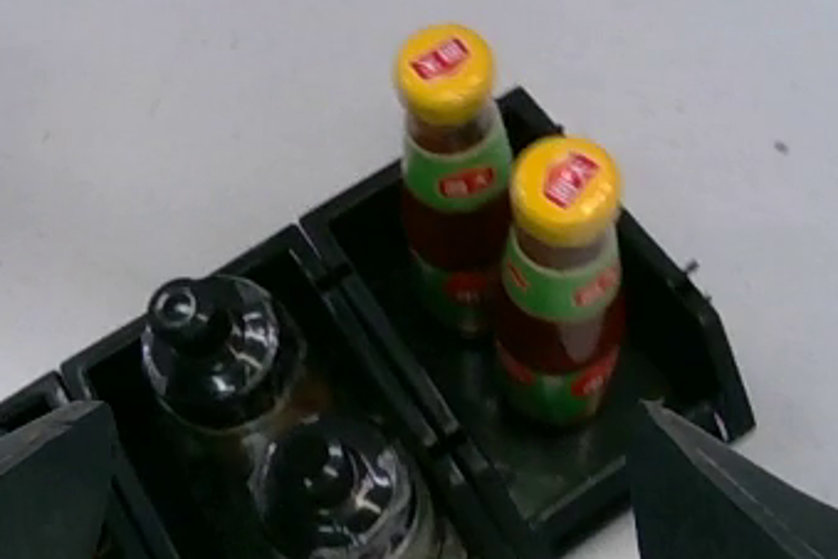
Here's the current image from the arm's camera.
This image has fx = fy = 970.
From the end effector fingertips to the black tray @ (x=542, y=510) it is 266 mm.
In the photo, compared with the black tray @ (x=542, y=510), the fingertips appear higher.
